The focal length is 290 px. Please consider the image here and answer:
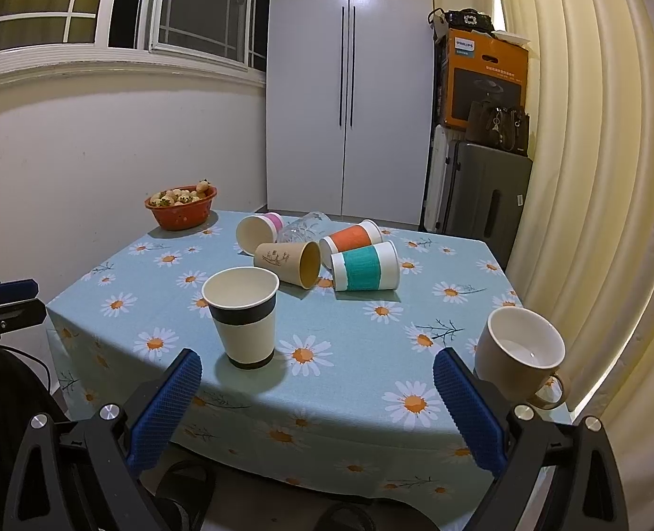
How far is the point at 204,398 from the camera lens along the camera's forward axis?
279mm

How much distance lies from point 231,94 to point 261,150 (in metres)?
0.525

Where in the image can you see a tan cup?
(288, 261)

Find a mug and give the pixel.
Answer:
[522,358]

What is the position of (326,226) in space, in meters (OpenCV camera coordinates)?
(-0.001, -0.069, 0.517)

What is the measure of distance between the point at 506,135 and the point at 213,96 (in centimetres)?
135.3

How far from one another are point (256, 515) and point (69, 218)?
0.888 m

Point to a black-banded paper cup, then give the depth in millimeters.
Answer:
(244,316), 248 millimeters

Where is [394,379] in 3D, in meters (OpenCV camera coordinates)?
(0.073, 0.121, 0.287)

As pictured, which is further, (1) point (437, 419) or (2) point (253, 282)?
(2) point (253, 282)

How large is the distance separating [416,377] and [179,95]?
4.029 feet

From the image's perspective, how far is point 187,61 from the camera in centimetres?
86.2

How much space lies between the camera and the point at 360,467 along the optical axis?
0.284 m

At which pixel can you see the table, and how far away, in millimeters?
(366, 337), 348 millimeters

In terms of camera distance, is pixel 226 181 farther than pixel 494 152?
Yes

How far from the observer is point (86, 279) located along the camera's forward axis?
420 millimetres

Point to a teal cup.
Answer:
[366,266]

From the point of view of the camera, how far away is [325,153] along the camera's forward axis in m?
1.712

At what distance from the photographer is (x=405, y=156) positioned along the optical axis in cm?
162.1

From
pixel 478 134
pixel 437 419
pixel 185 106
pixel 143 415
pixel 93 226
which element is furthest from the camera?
pixel 478 134

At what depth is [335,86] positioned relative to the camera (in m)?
1.498

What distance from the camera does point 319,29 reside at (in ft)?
4.344
